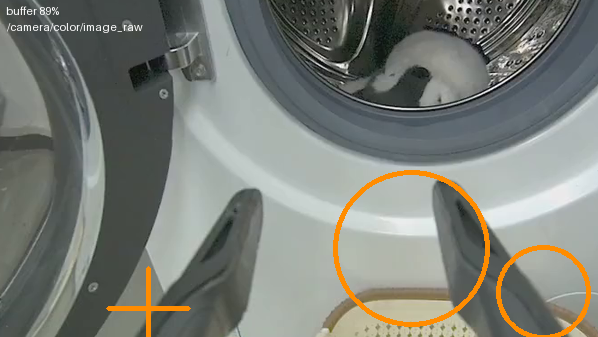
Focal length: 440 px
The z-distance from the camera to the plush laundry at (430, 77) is 54.3 centimetres.
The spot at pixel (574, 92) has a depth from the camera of 35.6 centimetres.
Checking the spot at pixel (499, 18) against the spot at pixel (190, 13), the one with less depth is the spot at pixel (190, 13).
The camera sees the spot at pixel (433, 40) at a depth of 58.9 centimetres.
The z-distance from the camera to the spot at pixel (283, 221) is 46.1 centimetres.
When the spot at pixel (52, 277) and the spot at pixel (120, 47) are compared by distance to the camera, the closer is the spot at pixel (52, 277).
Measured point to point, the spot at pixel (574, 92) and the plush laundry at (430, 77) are 20.6 centimetres apart.
